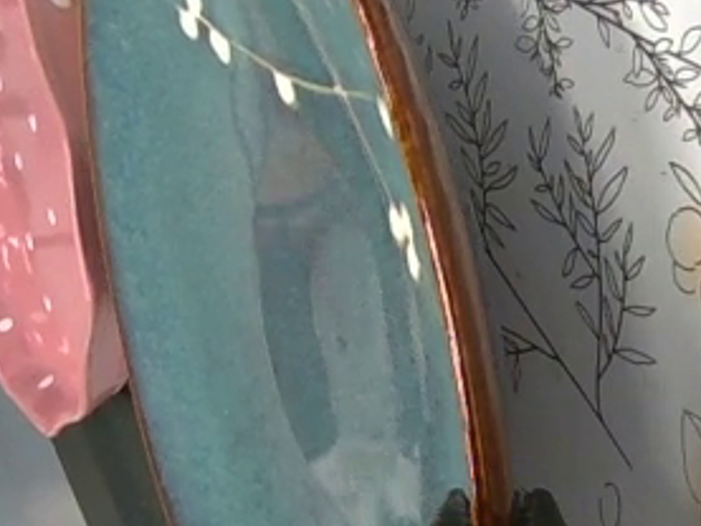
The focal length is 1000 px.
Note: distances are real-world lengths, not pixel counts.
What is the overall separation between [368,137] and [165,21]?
0.269ft

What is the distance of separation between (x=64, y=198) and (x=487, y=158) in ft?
0.628

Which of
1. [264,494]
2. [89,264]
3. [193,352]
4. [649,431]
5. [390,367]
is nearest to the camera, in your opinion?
[649,431]

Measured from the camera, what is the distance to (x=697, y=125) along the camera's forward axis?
14.4 cm

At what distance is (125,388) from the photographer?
0.384 meters

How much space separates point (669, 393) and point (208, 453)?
145 millimetres

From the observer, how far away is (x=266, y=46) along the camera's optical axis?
208mm

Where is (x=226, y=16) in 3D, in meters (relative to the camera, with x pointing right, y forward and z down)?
(-0.025, 0.219, -0.050)

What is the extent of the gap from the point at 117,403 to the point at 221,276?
0.541ft

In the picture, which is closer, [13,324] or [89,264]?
[89,264]

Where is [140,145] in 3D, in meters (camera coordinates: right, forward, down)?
(-0.052, 0.269, -0.029)

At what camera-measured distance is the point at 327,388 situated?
214 mm

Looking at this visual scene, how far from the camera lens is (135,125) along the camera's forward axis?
0.268 meters

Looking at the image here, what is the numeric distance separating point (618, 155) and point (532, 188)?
2.2 cm

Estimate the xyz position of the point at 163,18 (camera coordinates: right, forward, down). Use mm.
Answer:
(-41, 241, -54)

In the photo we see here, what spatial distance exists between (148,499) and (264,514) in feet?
0.515

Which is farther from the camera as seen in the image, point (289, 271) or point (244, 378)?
point (244, 378)

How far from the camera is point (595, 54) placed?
0.159 m

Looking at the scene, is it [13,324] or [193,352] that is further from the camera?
[13,324]

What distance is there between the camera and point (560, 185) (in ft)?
0.560

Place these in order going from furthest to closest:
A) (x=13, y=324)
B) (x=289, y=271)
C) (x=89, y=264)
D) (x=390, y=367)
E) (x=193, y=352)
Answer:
(x=13, y=324) → (x=89, y=264) → (x=193, y=352) → (x=289, y=271) → (x=390, y=367)

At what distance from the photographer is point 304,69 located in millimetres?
194

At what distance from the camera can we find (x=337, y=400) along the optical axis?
21.1cm
